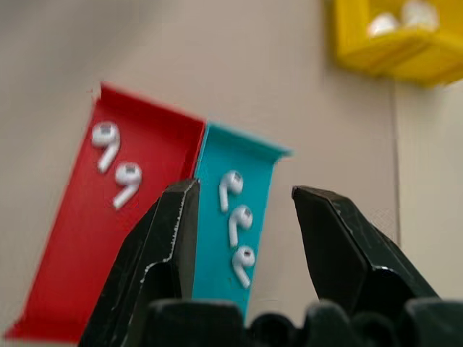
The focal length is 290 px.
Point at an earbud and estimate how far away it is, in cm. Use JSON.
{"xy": [127, 171], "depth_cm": 19.9}
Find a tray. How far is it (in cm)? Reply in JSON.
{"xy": [161, 139], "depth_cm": 21.5}
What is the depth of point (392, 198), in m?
0.297
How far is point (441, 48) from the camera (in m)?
0.249
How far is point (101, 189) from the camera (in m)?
0.195
